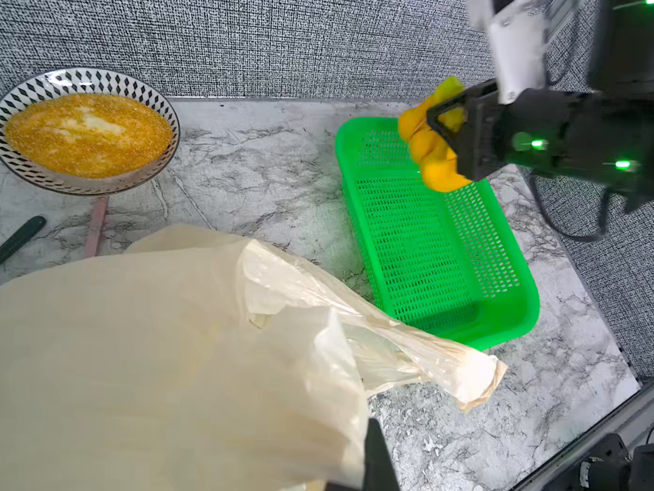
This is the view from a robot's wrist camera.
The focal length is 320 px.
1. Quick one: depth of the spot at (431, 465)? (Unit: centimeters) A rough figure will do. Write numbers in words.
Forty-one centimetres.
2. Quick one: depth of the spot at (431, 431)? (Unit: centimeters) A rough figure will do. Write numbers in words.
Forty-three centimetres.
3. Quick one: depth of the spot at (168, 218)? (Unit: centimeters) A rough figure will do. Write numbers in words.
Forty-seven centimetres.
